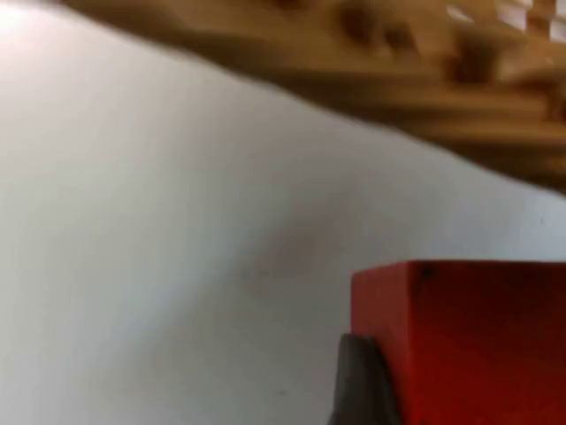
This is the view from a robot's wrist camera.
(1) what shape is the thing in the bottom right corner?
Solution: boxy, like a cube
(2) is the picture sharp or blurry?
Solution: pretty blurry
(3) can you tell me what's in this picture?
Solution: a red block sits at the lower right by a dark gripper tip, on a pale surface with a brown, basket-like thing with gaps in it along the top.
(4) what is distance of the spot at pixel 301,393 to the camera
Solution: 20.3 cm
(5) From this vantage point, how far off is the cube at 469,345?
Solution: 9.0 cm
